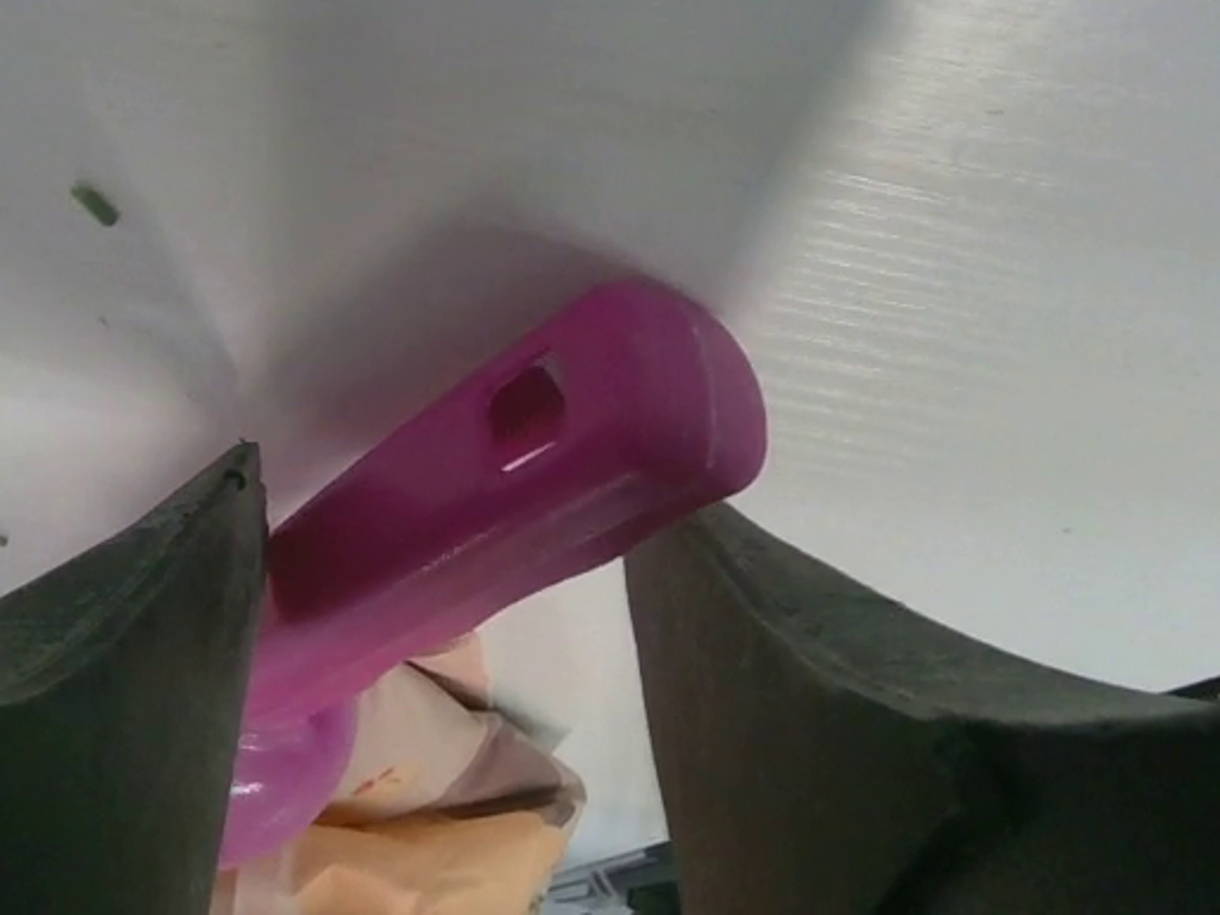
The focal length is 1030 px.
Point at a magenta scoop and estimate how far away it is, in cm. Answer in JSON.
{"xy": [593, 438], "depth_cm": 10.7}
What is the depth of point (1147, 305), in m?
0.103
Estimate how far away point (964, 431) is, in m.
0.129
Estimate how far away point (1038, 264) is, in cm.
10.1
